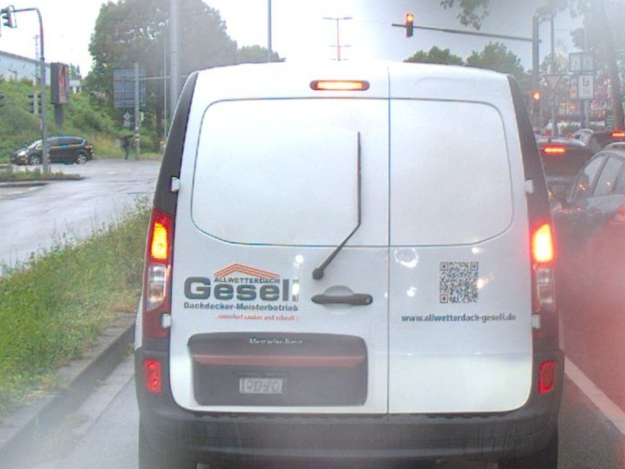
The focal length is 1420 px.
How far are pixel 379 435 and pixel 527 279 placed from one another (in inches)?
31.6

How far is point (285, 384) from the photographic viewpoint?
5523mm

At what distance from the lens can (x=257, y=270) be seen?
5.52 metres

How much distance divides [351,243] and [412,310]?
1.12 ft

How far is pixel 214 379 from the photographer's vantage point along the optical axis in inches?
217

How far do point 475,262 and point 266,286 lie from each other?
0.81m

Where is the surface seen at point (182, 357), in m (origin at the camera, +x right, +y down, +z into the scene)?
(-0.49, 0.45, 5.54)

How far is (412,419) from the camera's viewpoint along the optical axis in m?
5.48

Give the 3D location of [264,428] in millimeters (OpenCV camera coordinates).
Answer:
(-183, 700, 5505)

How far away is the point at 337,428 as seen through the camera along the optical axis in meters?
5.47

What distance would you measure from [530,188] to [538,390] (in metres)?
0.75

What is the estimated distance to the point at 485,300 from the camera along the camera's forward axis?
17.9 feet

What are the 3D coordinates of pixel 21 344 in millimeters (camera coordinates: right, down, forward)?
(-1628, 580, 8127)

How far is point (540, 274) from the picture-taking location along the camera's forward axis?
18.1 feet

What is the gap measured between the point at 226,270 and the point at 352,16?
41.3 inches

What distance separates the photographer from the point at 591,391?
5.48 m

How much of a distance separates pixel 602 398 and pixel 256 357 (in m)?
1.33

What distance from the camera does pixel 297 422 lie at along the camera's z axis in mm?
5466
